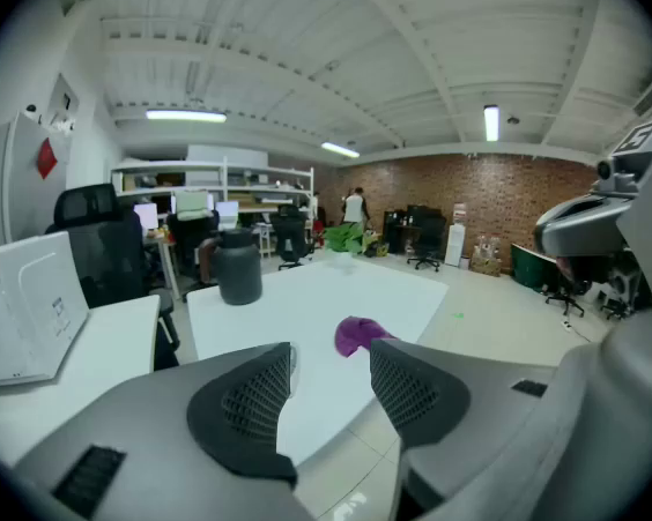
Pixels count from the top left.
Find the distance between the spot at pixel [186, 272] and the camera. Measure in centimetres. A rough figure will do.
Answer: 155 centimetres.
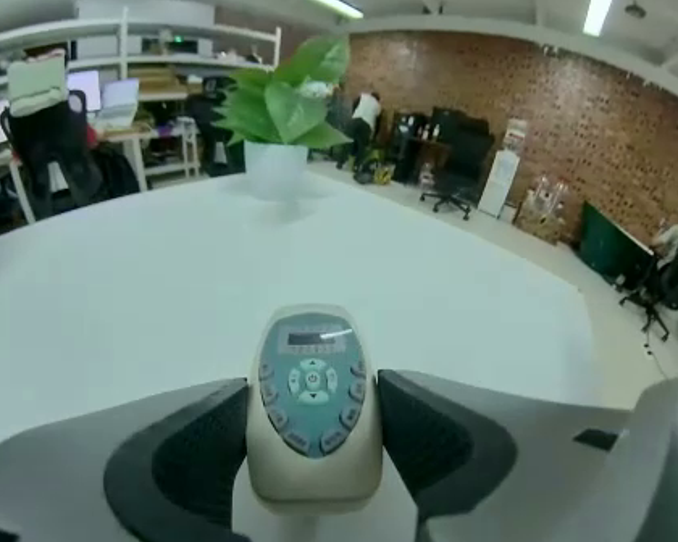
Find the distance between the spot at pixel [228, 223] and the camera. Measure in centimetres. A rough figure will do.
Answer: 27 centimetres.
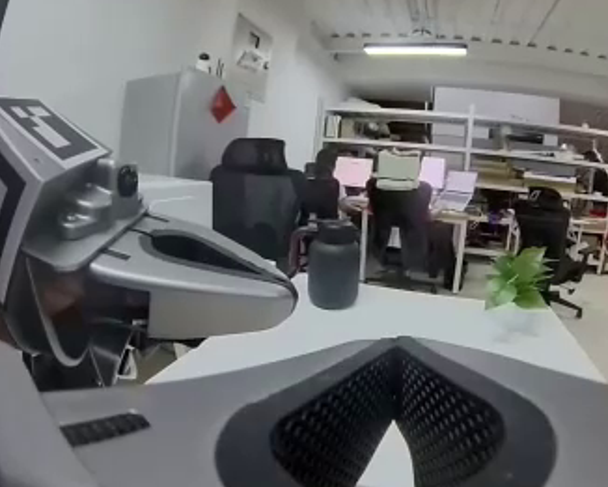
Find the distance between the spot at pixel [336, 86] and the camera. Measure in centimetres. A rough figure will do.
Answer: 381 centimetres.
